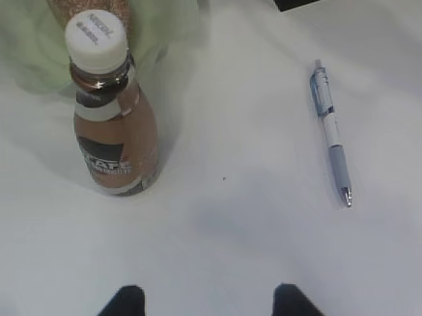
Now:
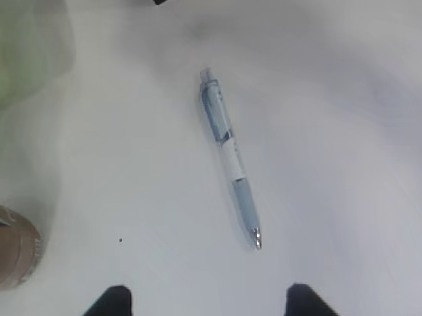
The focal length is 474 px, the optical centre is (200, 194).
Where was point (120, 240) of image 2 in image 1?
[223, 178]
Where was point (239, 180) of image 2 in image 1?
[335, 146]
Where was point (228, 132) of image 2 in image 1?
[330, 108]
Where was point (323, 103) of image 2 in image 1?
[416, 103]
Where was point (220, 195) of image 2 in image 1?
[317, 158]
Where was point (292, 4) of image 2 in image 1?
[394, 27]
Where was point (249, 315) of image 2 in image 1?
[332, 262]
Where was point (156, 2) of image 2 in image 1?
[281, 10]
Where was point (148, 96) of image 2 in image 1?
[264, 74]
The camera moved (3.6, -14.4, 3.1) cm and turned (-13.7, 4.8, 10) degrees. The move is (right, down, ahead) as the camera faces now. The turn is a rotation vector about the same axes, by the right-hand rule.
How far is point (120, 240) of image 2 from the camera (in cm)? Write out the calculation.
In image 1: (223, 178)
Lens distortion: small
Corrected for the turn = (223, 178) rotated by (13.7, -4.8, -10) degrees = (170, 61)
Parallax in y = 61 - 240 = -179 px
Pixels from centre = 61 - 194 = -133 px
Depth = (focal length * move down - pixels from centre * move ahead) / parallax = (474 * (-14.4) - (-133) * 3.1) / (-179) = (-6825.6 - (-412.3)) / (-179) = -6413.3 / (-179) = 35.8 cm
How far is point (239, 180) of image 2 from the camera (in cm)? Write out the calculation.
In image 1: (335, 146)
Lens distortion: small
Corrected for the turn = (335, 146) rotated by (13.7, -4.8, -10) degrees = (279, 8)
Parallax in y = 8 - 180 = -172 px
Pixels from centre = 8 - 194 = -186 px
Depth = (focal length * move down - pixels from centre * move ahead) / parallax = (474 * (-14.4) - (-186) * 3.1) / (-172) = (-6825.6 - (-576.6)) / (-172) = -6249 / (-172) = 36.3 cm
